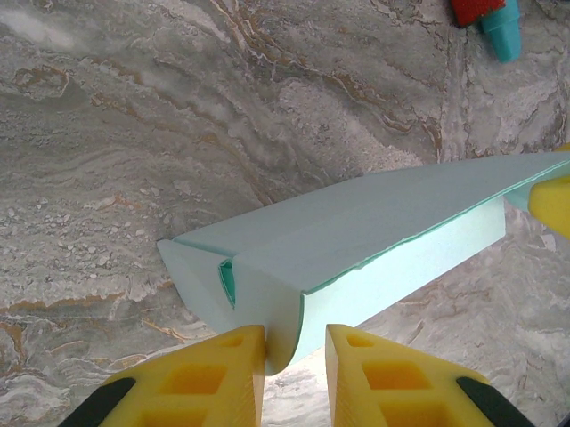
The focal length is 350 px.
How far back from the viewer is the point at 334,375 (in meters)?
0.076

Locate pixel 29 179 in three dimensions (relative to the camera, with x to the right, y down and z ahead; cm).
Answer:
(-12.5, -1.7, 16.7)

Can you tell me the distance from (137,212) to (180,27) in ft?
0.369

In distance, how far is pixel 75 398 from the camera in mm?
172

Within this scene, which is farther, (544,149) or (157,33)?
(544,149)

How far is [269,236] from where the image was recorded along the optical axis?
133 mm

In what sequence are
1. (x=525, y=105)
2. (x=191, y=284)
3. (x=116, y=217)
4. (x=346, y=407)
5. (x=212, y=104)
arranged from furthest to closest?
(x=525, y=105) → (x=212, y=104) → (x=116, y=217) → (x=191, y=284) → (x=346, y=407)

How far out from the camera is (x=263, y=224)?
16.2 centimetres

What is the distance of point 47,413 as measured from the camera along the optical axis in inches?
6.55

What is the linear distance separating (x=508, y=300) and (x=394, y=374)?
1.174 feet

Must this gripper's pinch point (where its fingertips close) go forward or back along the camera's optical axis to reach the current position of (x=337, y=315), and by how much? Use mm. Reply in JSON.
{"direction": "forward", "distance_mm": 23}

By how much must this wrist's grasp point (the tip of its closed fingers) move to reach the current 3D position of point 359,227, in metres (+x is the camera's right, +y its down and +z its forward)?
(0.024, -0.030, 0.033)

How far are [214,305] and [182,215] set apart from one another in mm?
75

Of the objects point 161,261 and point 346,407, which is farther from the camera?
point 161,261

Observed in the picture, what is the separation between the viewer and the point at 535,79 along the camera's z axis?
40.6 cm

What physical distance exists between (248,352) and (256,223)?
0.324ft

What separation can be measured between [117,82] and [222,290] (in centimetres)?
13.4

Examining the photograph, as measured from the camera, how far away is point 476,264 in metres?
0.334

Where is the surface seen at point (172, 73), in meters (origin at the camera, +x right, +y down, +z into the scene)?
(-0.068, -0.082, 0.202)

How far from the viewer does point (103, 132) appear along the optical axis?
18.3 cm

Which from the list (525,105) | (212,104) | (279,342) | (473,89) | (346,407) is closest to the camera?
(346,407)

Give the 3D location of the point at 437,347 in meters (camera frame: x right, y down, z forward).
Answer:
(0.130, 0.117, 0.303)

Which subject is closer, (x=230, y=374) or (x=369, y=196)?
(x=230, y=374)

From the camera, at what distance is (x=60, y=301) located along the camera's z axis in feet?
0.560

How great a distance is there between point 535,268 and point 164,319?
39.6cm

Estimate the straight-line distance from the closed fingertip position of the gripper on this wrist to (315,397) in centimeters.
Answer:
17.5

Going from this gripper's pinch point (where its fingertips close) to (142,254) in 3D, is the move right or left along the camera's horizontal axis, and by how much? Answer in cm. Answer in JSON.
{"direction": "left", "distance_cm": 8.2}
